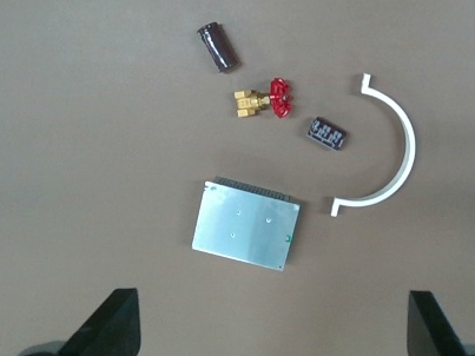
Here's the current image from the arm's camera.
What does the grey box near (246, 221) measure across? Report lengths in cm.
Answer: 12.9
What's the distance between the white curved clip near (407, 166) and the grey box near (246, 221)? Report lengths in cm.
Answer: 22.7
